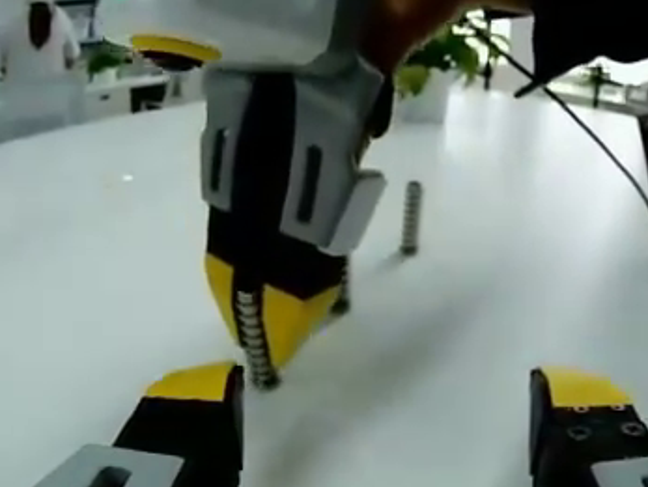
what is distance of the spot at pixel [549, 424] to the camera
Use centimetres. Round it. 8 cm.
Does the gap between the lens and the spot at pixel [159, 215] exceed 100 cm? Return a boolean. False
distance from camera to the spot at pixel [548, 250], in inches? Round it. 12 in.
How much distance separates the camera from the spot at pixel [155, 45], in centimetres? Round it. 9 cm.
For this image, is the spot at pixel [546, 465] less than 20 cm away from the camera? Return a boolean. True
